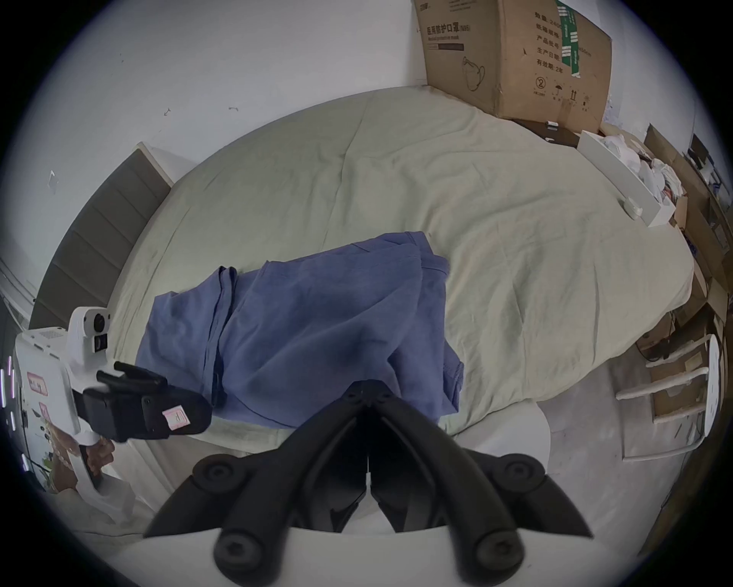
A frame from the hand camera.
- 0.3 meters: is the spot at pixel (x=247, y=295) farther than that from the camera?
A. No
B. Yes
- A. No
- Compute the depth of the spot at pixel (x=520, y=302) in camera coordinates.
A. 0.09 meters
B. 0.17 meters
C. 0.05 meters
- B. 0.17 meters
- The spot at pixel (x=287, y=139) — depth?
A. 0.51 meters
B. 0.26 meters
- A. 0.51 meters
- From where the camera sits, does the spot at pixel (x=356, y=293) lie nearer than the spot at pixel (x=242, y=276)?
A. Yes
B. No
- A. Yes
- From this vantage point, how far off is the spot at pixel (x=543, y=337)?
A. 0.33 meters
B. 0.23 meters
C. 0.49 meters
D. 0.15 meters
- D. 0.15 meters
